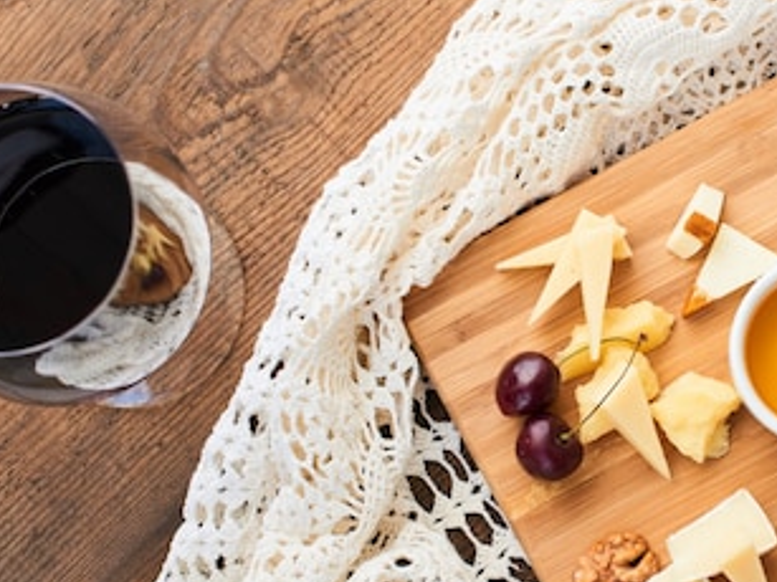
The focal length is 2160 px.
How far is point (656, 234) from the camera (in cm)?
85.7
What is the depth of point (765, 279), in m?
0.83
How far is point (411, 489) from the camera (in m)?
0.88
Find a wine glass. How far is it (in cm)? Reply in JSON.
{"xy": [51, 249], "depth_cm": 73.8}
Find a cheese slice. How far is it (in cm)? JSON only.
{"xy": [593, 279], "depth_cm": 83.8}
